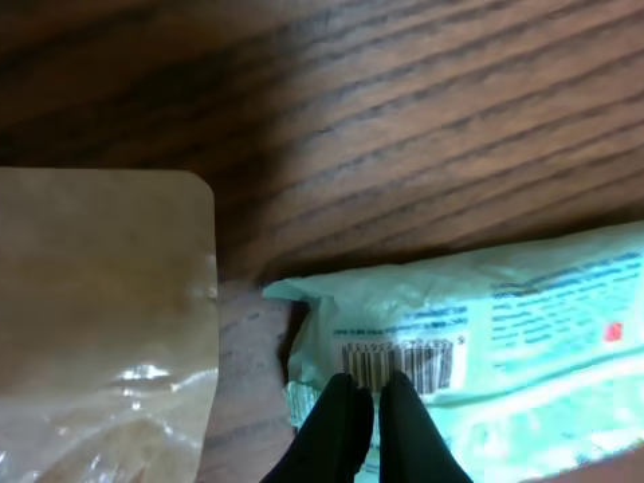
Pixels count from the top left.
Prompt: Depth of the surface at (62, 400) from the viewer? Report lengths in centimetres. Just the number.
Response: 9.1

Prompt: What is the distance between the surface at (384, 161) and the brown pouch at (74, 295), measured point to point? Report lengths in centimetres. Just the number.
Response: 7.0

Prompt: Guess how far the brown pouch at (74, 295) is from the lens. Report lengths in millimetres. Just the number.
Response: 91

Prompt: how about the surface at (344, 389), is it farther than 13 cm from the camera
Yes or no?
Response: no

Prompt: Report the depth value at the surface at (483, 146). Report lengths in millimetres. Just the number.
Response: 102

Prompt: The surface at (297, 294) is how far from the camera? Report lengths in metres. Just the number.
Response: 0.103

